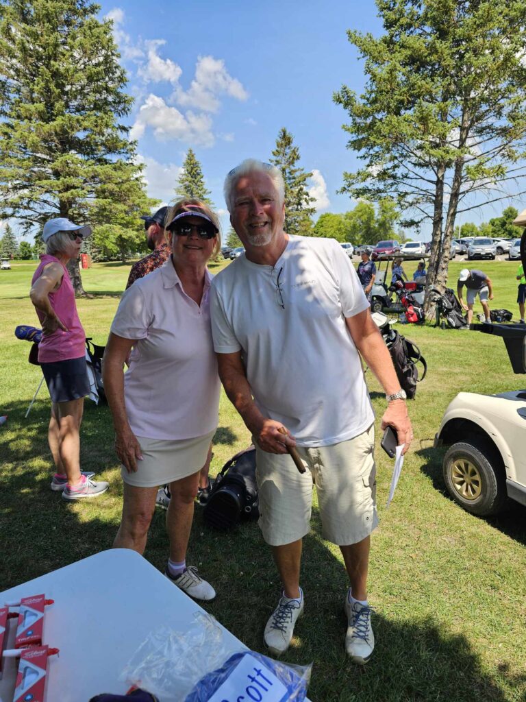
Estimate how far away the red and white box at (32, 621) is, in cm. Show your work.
Edges: (32, 596), (28, 646)
Actual size ~ 12.7 cm
Size in the image = sqrt((32 - 28)**2 + (646 - 596)**2) = 50 px
Focal length ~ 440 px
Depth = focal length * actual size / size in the image = 440 * 12.7 / 50 = 111.8 cm
